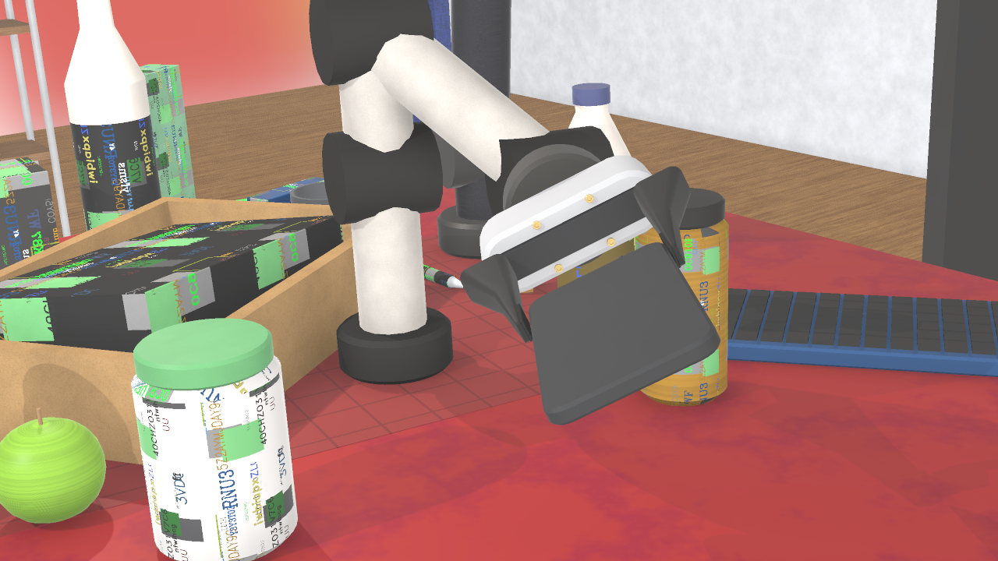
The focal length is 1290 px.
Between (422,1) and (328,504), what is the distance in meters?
0.36

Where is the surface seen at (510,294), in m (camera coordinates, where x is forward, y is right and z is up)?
(0.668, 0.006, -0.007)

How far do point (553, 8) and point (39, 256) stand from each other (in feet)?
14.52

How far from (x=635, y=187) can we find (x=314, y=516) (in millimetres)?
278

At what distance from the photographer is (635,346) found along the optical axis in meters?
0.52

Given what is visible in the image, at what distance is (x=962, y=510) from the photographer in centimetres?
75.1

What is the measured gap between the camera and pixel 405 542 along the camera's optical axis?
29.42 inches

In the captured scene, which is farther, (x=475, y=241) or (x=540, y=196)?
(x=475, y=241)

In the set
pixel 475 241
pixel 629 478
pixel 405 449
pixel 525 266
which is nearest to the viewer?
pixel 525 266

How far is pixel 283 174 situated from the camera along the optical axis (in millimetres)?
4423

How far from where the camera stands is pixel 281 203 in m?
1.20

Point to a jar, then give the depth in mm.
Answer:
(214, 440), 701 mm

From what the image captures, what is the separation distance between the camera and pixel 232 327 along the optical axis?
2.439 ft

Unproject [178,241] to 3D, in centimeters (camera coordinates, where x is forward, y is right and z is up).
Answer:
(108.1, -26.9, 3.2)

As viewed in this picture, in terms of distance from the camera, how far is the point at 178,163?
1.40 meters

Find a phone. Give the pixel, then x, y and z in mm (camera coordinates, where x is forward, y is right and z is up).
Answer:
(617,333), at (547, 50, -22)

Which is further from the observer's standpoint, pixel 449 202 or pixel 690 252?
pixel 449 202

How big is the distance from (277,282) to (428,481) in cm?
28.1

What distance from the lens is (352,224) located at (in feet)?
3.17
